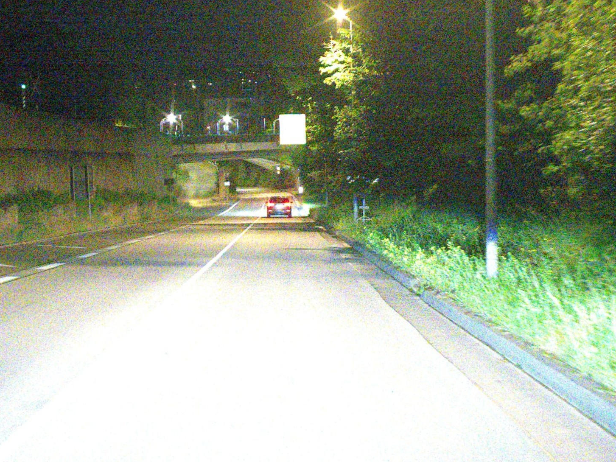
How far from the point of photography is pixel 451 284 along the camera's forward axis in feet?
69.0

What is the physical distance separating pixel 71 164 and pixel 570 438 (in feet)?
234

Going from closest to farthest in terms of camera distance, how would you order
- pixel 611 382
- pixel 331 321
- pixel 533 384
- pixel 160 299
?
pixel 611 382
pixel 533 384
pixel 331 321
pixel 160 299

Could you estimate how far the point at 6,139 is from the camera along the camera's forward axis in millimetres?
61209

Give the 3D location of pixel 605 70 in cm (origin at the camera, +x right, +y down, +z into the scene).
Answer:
(360, -193, 1762)

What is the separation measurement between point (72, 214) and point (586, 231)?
45.3m

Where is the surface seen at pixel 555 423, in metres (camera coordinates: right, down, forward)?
(1.70, 1.31, 10.00)

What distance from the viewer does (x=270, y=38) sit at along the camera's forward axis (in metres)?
66.8

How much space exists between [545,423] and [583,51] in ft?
30.0

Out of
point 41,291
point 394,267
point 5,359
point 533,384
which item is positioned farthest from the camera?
point 394,267

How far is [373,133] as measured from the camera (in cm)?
4629

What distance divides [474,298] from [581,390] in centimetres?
750

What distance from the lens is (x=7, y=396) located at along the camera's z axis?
11233 millimetres

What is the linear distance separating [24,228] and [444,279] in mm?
28218

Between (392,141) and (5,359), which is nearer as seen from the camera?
(5,359)

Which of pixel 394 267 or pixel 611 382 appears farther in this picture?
pixel 394 267

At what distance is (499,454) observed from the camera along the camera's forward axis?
8767 millimetres

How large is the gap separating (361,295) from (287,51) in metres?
44.6

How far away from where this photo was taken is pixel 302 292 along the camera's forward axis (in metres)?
23.3

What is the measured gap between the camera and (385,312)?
19.5 m

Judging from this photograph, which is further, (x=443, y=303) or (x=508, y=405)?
(x=443, y=303)

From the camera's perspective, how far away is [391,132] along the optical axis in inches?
1744

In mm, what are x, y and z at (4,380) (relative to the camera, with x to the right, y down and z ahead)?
(-2519, 1230, 12036)
